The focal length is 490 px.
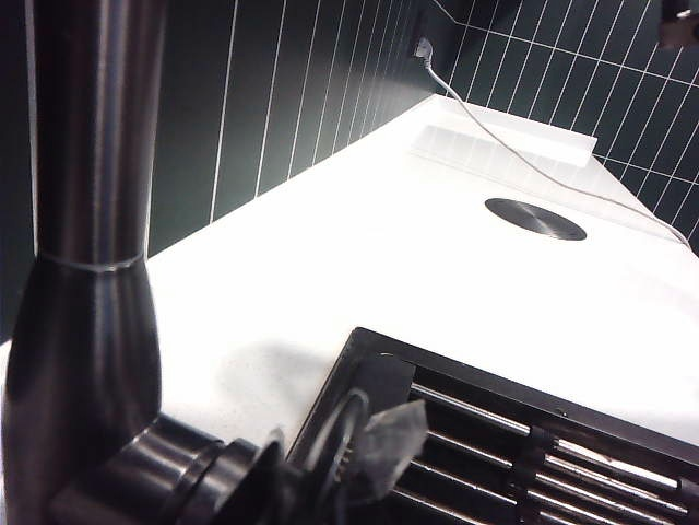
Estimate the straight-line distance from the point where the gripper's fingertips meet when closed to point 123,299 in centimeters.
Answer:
6.1

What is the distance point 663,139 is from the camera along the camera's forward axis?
1662 mm

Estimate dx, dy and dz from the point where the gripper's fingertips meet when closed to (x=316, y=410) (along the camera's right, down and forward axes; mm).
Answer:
(-16, 48, 195)

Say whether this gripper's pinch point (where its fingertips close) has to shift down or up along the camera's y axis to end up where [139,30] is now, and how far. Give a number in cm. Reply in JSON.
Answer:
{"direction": "up", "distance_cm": 8.5}

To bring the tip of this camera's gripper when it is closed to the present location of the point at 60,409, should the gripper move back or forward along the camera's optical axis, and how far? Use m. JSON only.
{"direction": "forward", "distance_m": 0.029}

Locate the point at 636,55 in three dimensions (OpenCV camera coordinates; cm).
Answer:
(88.8, -66.8, 159.5)

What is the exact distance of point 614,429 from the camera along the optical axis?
349mm

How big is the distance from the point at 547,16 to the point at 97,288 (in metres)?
1.837

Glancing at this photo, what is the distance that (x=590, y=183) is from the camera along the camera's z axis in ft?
3.951

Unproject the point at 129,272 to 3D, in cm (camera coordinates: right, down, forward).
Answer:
(-5.5, 0.2, 12.0)

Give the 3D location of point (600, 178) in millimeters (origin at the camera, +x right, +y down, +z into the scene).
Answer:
(630, -222, 1302)

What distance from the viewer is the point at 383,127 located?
930 mm

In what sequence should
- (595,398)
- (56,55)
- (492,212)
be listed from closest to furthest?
(56,55) → (595,398) → (492,212)

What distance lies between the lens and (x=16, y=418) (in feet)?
0.413

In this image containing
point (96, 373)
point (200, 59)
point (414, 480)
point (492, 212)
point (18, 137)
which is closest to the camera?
point (96, 373)

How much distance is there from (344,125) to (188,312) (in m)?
0.376

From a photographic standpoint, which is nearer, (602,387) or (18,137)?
(18,137)

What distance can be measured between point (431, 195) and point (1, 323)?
669mm

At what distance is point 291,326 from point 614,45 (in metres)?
1.683

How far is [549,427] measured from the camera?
1.138 ft

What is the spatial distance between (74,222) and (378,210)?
22.31 inches

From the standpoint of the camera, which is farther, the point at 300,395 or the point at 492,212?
the point at 492,212

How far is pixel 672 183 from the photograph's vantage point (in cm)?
170.3

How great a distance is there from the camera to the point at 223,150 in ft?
1.120

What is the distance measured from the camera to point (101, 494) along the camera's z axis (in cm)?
13.0

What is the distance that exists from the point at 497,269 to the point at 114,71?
52.6 cm

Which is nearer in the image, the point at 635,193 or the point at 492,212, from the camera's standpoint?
the point at 492,212
